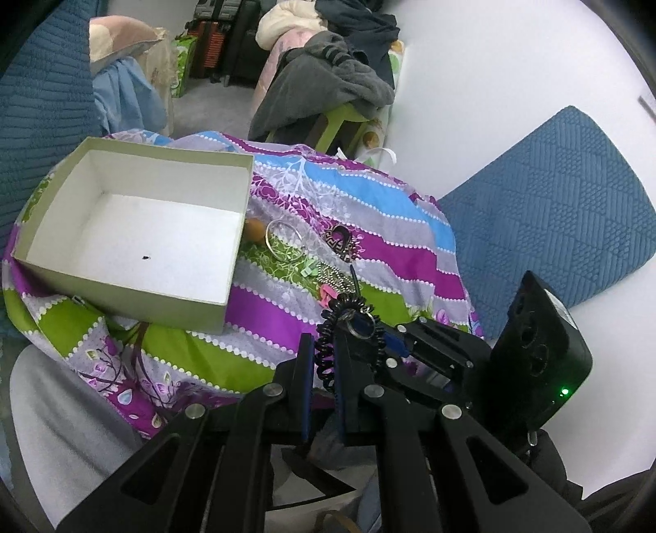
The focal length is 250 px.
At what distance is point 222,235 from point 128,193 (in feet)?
0.544

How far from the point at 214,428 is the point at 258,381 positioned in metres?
0.215

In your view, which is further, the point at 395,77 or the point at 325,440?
the point at 395,77

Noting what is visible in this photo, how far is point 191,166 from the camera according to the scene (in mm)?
245

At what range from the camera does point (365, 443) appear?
0.209ft

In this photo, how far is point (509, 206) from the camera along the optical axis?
15.38 inches

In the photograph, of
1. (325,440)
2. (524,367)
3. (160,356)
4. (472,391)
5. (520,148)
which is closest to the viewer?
(524,367)

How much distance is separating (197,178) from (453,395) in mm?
331

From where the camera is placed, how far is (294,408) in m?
0.072

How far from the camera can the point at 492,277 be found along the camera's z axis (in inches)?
16.41

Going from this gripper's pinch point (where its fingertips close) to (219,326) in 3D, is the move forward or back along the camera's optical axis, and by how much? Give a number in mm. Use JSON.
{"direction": "forward", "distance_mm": 95}

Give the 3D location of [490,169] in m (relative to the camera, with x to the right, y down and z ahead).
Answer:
(0.364, -0.229, 0.421)

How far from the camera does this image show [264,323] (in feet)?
0.936

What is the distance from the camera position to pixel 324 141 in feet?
2.430

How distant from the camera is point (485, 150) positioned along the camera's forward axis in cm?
47.0

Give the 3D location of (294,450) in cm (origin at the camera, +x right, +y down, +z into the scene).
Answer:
(-7.3, 46.8, 55.4)

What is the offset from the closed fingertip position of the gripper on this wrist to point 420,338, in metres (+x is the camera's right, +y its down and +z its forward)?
(0.070, 0.010, 0.036)

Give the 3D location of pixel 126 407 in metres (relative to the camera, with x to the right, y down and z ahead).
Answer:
(-0.188, 0.127, 0.162)

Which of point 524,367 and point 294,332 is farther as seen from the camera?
point 294,332

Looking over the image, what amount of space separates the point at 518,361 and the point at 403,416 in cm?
10.7

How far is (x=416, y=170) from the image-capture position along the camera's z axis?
0.718m

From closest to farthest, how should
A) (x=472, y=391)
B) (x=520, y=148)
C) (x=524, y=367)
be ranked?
(x=524, y=367)
(x=472, y=391)
(x=520, y=148)

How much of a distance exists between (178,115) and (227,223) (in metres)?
1.105

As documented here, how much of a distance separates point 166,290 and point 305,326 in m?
0.175

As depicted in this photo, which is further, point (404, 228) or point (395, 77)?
point (395, 77)

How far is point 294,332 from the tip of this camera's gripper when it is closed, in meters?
0.173

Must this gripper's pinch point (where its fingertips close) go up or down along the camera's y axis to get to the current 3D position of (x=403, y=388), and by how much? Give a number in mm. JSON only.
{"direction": "down", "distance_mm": 29}
